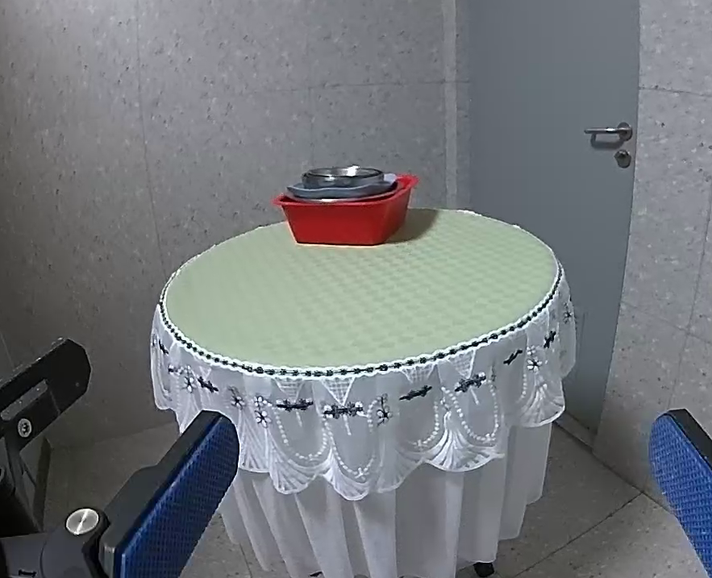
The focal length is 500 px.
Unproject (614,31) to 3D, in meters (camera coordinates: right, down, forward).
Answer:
(0.732, -0.765, 1.171)

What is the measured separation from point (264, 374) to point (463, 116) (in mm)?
1886

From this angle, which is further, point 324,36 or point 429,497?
point 324,36

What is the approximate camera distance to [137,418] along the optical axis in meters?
2.086

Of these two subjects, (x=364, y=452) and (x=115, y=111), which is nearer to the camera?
(x=364, y=452)

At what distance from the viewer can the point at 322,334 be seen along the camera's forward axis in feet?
1.922

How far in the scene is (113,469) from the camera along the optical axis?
1.848 meters

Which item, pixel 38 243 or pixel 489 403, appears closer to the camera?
pixel 489 403

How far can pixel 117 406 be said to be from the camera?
80.16 inches

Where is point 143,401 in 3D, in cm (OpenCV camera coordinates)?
(-97.6, 50.2, 207.4)

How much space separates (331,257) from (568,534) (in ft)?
3.708

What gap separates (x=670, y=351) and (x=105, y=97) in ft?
6.910

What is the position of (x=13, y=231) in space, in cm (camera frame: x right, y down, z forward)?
(-138.9, -20.9, 163.0)

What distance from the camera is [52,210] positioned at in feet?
5.518

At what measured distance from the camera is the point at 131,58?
1.605 m

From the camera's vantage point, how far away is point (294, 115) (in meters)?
1.909

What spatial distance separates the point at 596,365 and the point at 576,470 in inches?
14.90

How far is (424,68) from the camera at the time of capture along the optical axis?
6.619 ft

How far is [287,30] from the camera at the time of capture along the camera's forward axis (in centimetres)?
176.8

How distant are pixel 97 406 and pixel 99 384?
0.112 metres

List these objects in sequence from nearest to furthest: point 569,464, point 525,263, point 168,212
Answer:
point 525,263, point 569,464, point 168,212

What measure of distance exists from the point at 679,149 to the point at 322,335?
104.2cm

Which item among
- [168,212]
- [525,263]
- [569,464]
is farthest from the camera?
[168,212]
